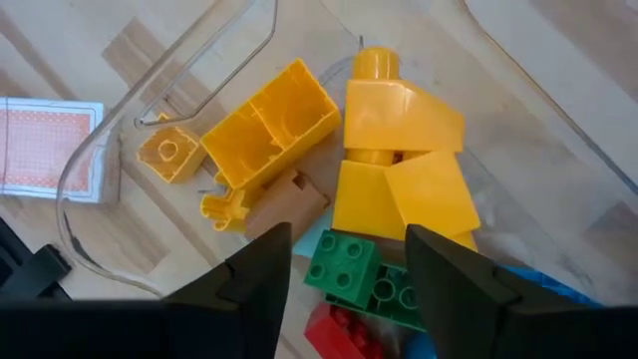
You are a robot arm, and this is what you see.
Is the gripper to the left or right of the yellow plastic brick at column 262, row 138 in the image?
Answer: right
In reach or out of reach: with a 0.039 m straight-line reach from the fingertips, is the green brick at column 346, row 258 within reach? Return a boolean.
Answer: False
